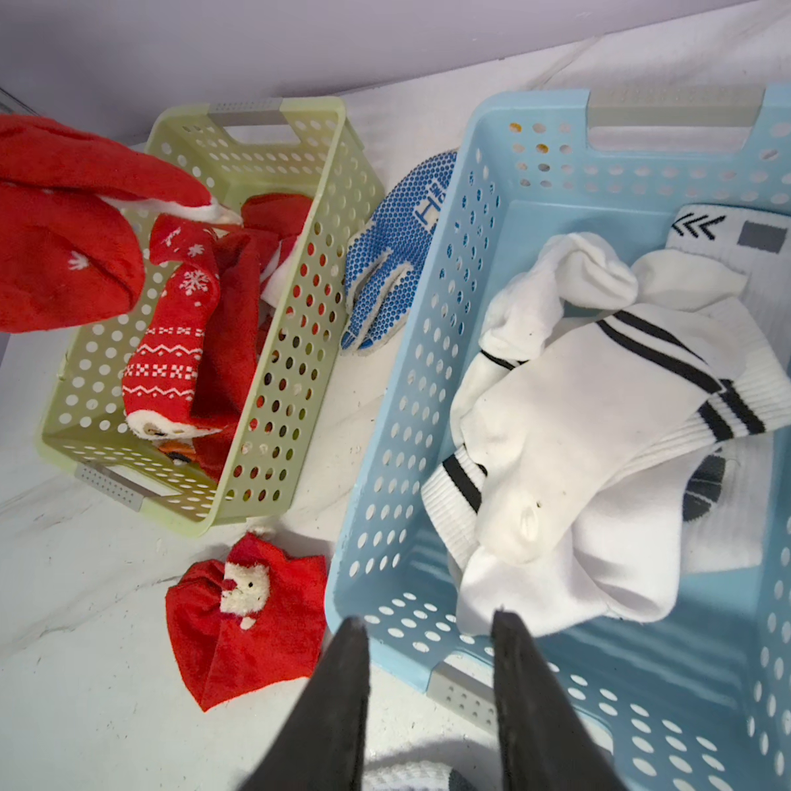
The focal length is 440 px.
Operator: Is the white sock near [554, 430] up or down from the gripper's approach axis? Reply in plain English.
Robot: In the gripper's frame, the vertical direction toward the white sock near [554, 430] is down.
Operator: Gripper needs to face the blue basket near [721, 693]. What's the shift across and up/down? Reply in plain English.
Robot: Move 15.1 cm to the right and 14.6 cm down.
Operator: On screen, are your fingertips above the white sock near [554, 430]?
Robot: No.
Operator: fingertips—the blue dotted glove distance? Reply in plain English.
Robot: About 30.9 cm from the blue dotted glove.
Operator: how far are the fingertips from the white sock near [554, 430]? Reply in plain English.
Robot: Roughly 14.1 cm.
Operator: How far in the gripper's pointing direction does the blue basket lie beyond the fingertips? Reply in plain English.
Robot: Approximately 7.7 cm.
